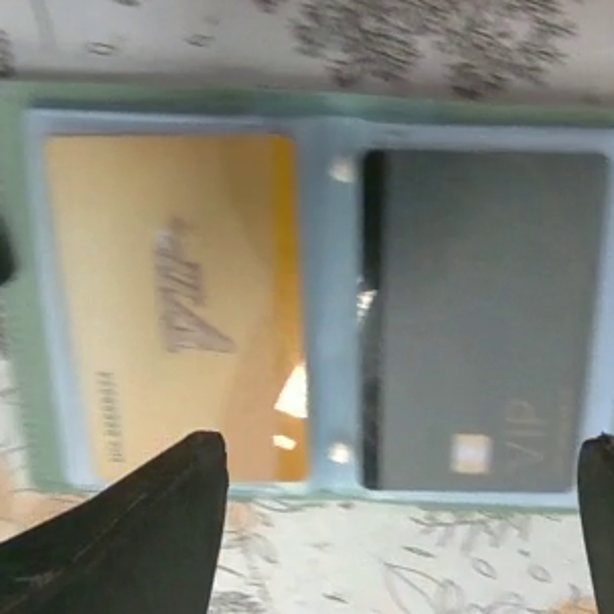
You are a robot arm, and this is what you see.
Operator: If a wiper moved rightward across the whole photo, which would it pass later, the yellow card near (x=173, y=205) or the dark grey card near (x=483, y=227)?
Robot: the dark grey card
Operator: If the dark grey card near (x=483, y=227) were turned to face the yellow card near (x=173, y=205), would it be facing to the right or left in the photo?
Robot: left
